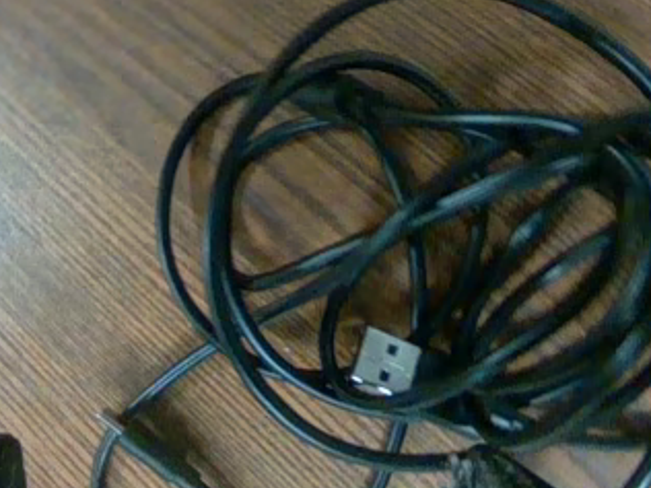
Q: Estimate depth: pixel <169, 344>. (in mm) No need to be exact. Tell me briefly.
A: The depth is 159 millimeters.
Q: How far back from the lens is pixel <116, 484>? (in mm) No need to be exact. Tell me briefly.
A: Close to 160 millimeters.
Q: From the viewpoint of this shot, is pixel <128, 194> under 110 millimeters away?
A: no
